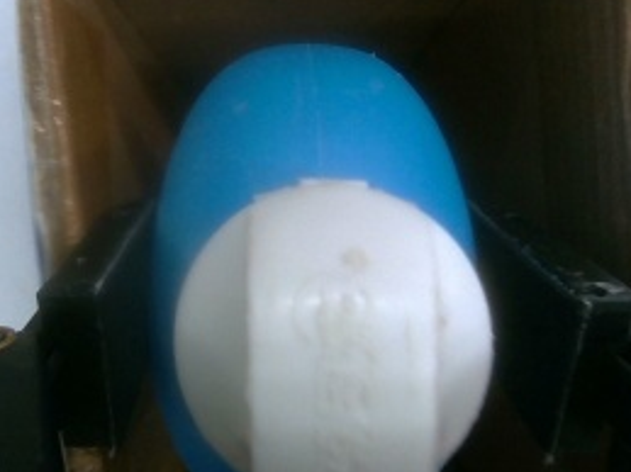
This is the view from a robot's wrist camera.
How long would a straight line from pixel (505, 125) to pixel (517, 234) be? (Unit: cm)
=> Around 5.2 cm, point to point.
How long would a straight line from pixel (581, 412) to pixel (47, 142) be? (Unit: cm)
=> Around 8.9 cm, point to point.
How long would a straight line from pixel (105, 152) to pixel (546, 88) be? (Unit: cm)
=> Around 8.7 cm, point to point.
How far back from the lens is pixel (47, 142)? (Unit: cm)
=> Roughly 8.1 cm.
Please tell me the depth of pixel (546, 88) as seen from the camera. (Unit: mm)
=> Around 111 mm.
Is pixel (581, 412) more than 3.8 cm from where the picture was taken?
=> yes
